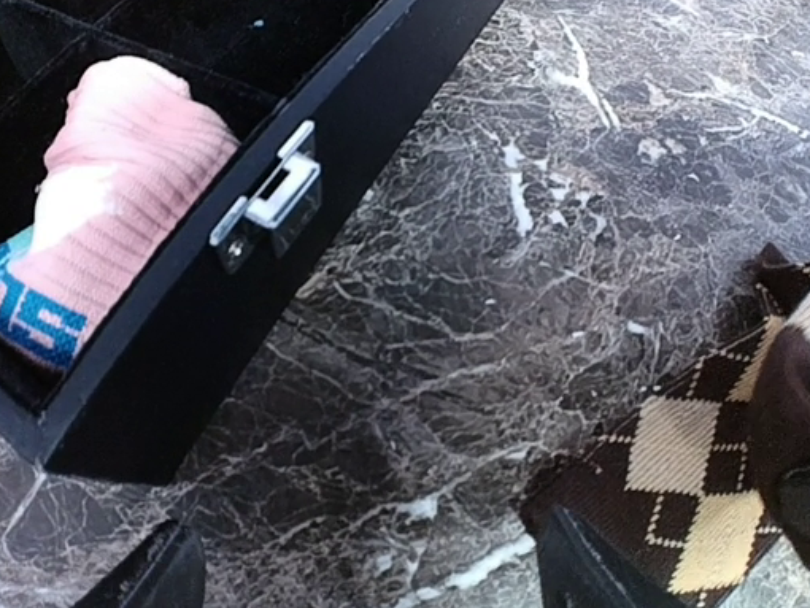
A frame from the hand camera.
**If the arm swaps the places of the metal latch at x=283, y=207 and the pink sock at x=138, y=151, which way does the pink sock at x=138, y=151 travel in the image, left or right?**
Right.

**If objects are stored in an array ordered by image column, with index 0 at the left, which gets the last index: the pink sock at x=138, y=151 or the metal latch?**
The metal latch.

